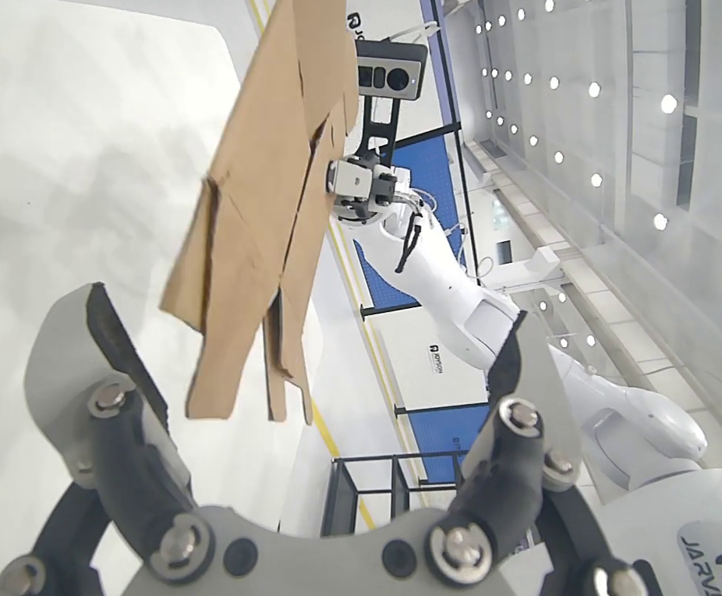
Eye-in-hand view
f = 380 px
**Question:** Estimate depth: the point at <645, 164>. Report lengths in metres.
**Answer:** Maybe 4.285 metres.

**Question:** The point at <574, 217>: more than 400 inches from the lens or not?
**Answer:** no

